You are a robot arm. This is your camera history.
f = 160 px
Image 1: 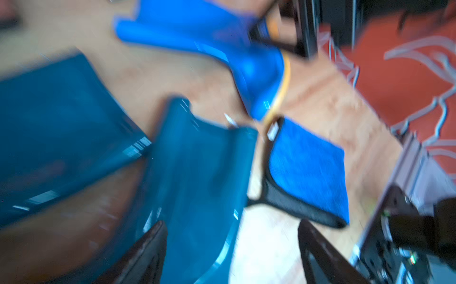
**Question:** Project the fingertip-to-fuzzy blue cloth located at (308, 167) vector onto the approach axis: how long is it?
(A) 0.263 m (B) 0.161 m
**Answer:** (B) 0.161 m

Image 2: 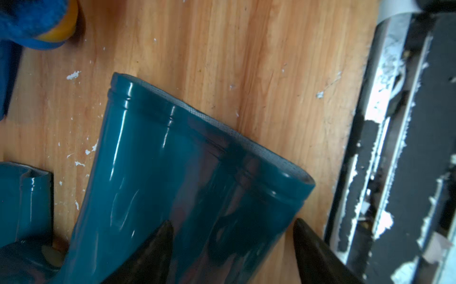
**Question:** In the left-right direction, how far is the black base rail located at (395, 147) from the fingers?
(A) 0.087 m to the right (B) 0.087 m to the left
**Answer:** (A) 0.087 m to the right

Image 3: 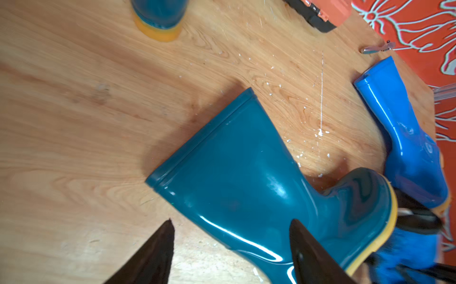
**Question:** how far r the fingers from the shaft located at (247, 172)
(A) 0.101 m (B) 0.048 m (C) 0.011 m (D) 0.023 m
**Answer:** (A) 0.101 m

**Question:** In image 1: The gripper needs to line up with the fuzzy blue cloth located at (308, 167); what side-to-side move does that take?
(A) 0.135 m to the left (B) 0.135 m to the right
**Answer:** (B) 0.135 m to the right

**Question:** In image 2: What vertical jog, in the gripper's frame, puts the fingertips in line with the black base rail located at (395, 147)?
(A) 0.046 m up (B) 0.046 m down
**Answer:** (A) 0.046 m up

